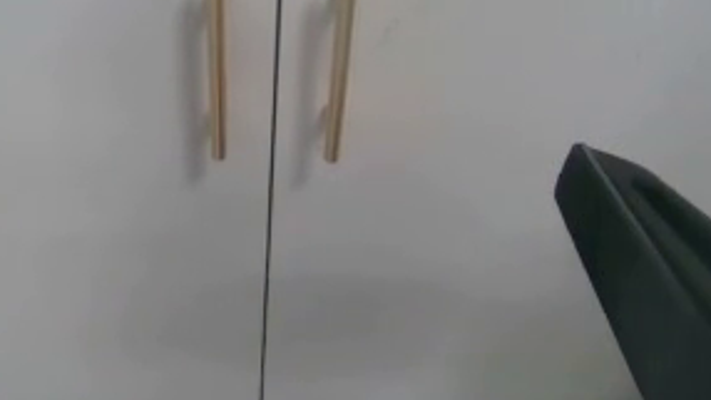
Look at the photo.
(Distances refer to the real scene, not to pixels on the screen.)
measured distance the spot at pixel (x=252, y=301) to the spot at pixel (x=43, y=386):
23.8 cm
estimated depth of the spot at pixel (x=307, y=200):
61.0 cm
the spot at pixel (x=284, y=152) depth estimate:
57.4 cm
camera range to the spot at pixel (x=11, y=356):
71.1 cm
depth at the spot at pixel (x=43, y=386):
74.7 cm
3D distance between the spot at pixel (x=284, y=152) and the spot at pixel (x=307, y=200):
5.0 cm
